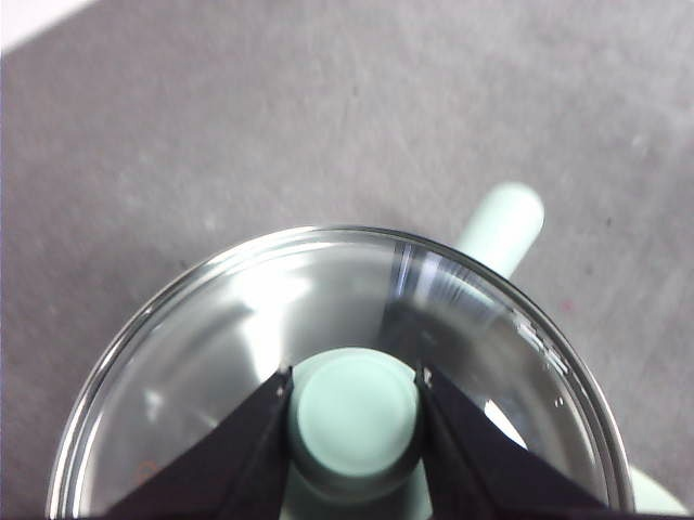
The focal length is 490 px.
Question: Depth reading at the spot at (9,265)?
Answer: 13 in

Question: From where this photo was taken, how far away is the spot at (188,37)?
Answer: 19 in

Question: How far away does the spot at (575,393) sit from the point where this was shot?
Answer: 6 in

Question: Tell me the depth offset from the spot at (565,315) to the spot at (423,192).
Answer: 2 in

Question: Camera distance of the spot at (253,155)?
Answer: 16 in

